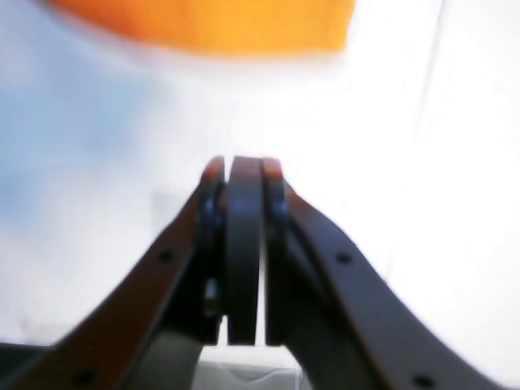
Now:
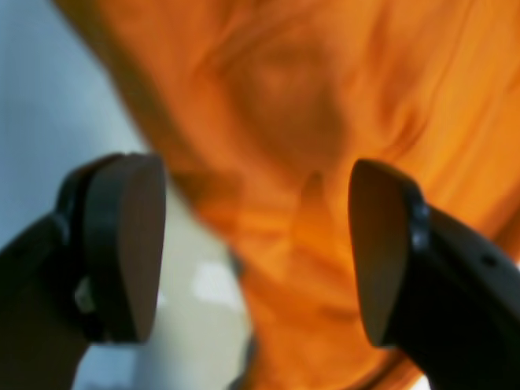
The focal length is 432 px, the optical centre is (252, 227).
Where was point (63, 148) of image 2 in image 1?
out of view
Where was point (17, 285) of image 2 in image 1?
on the gripper
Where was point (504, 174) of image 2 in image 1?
out of view
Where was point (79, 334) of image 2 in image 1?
on the gripper
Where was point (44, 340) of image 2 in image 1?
on the gripper
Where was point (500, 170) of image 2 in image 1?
out of view
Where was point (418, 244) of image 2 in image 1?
on the gripper
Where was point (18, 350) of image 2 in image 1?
on the gripper
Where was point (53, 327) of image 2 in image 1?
on the gripper
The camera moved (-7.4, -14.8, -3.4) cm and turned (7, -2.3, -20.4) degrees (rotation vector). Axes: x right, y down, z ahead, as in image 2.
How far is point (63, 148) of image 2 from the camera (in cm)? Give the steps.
Match in image 1: out of view, so can't triangulate
Depth by eye ≈ 20.7 cm
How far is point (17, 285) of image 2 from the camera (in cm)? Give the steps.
Match in image 1: it moves with the camera, so can't triangulate
Depth by eye ≈ 7.0 cm
